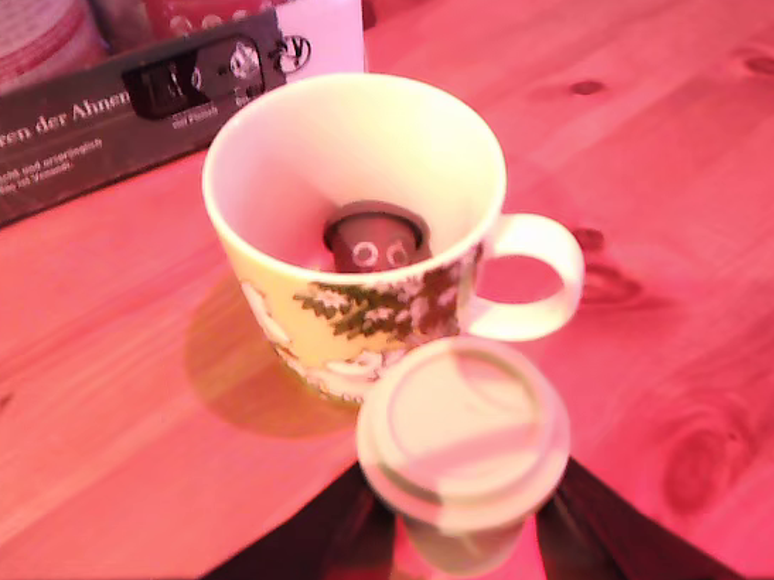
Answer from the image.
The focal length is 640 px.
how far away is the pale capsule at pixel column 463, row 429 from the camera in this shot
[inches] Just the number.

4.2

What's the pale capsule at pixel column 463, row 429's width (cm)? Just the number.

3.5

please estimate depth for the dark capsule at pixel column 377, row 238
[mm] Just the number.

221

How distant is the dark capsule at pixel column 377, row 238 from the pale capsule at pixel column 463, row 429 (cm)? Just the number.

12.5

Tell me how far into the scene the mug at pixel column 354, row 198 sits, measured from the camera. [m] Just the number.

0.231

